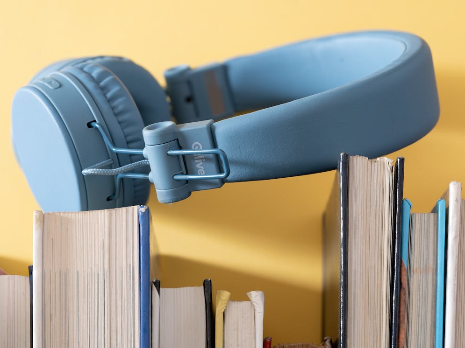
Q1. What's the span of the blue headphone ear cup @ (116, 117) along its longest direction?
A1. 6 centimetres

